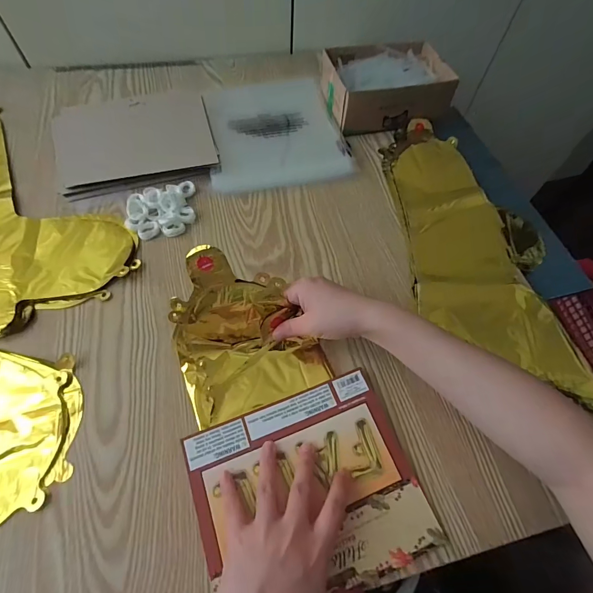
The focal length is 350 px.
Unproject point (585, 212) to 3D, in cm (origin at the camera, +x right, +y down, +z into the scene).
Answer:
(75.5, -21.9, 91.7)

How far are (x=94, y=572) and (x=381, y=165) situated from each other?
57.5cm

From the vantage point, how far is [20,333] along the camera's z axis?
1.249 feet

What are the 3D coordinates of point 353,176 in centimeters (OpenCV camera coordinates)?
(8.5, -17.8, 52.4)

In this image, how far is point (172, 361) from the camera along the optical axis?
0.37 metres

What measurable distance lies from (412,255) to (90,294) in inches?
15.65

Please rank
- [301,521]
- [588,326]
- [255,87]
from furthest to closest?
[588,326] → [255,87] → [301,521]

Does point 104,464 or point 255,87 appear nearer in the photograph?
point 104,464

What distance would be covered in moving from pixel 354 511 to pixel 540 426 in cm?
16.8

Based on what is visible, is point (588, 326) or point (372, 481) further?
point (588, 326)

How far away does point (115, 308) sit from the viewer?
15.82 inches

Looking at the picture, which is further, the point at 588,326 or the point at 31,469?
the point at 588,326

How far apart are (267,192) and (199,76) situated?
0.31 metres

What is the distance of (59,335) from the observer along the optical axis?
0.38 metres

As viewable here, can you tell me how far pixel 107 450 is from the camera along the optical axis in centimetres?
33.0

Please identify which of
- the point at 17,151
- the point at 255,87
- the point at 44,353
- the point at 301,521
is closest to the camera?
the point at 301,521

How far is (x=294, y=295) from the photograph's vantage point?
350mm

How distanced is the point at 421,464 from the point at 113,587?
28.0cm

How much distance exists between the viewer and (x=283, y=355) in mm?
377

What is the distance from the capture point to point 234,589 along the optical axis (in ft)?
0.79

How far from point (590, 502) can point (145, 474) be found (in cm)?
35.7

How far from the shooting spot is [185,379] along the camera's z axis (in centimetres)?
36.3

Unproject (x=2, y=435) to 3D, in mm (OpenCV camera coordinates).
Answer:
(-273, 129, 326)
